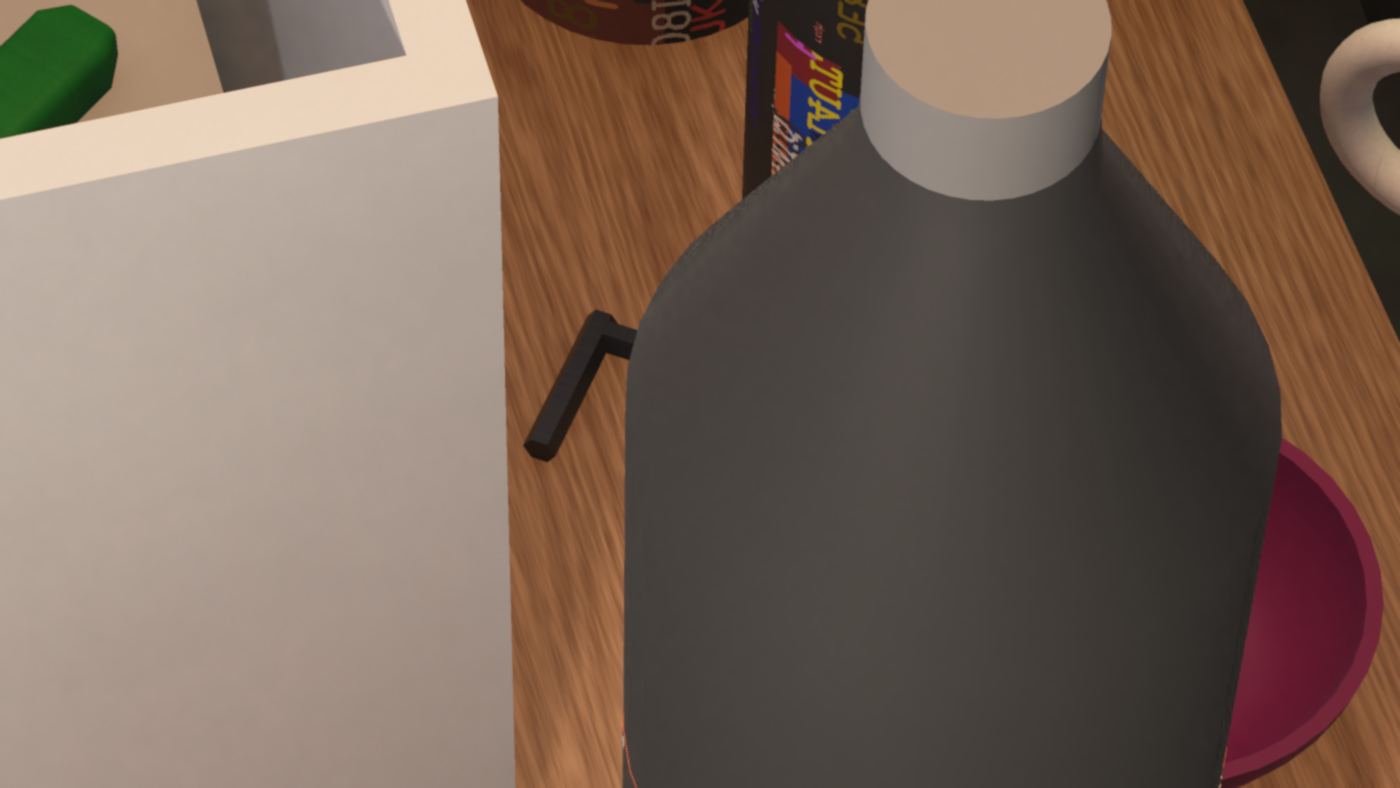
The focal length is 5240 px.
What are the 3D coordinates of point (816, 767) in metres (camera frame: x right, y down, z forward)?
(0.016, 0.050, 0.700)

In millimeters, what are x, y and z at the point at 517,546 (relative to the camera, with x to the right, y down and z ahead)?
(-34, 28, 968)

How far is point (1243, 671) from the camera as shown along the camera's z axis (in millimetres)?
949

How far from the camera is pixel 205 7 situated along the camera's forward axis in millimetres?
1025

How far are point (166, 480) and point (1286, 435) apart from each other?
0.27 metres

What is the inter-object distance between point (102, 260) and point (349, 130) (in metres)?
0.04

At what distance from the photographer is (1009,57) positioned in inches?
24.99

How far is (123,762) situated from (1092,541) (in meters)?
0.24

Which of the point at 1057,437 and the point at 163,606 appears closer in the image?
the point at 1057,437

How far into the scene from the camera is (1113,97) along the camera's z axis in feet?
3.39

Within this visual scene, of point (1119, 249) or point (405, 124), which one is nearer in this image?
point (1119, 249)

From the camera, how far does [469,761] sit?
0.89 meters

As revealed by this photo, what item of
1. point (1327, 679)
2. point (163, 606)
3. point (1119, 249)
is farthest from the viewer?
point (1327, 679)

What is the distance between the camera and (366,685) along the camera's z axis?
860 mm

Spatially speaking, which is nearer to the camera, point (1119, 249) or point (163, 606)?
point (1119, 249)

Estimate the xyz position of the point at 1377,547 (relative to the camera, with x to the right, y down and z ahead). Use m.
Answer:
(0.125, 0.028, 0.971)

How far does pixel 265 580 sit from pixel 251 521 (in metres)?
0.02

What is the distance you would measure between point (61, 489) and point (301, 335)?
0.152 feet

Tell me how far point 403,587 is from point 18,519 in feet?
0.24

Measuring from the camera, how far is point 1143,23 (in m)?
1.04

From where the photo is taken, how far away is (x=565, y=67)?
3.398ft

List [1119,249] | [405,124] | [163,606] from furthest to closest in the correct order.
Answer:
[163,606]
[405,124]
[1119,249]

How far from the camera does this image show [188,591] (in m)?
0.82
